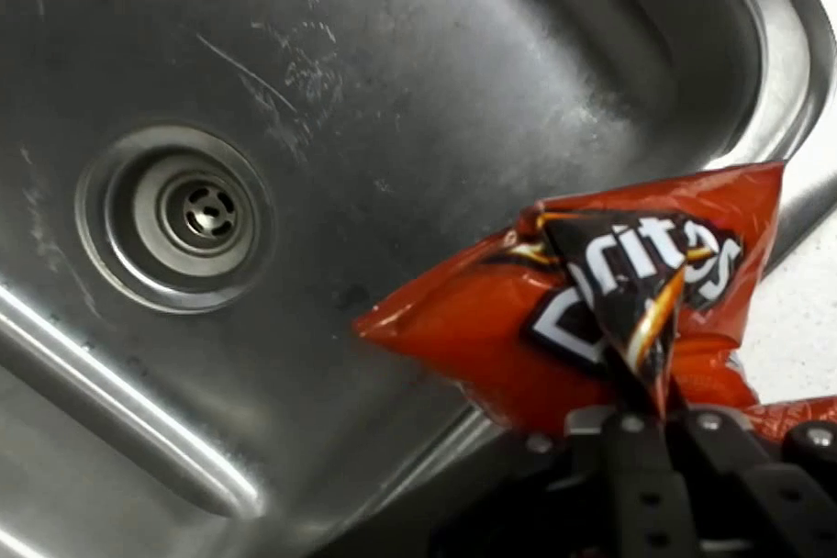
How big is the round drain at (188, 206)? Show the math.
Physical size: about 11.7 cm
Opposite edges: (112, 283), (240, 155)
Size in pixels = sqrt((240 - 112)^2 + (283 - 155)^2) = 181 px
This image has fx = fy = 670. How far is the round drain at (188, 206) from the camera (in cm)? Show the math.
Distance from the camera = focal length * physical size / size in pixels = 670 * 11.7 / 181 = 43.3 cm
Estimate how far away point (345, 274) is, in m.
0.429
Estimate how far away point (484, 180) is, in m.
0.413
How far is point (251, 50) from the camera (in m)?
0.388
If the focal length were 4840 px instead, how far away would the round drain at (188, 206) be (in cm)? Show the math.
Distance from the camera = focal length * physical size / size in pixels = 4840 * 11.7 / 181 = 312.9 cm
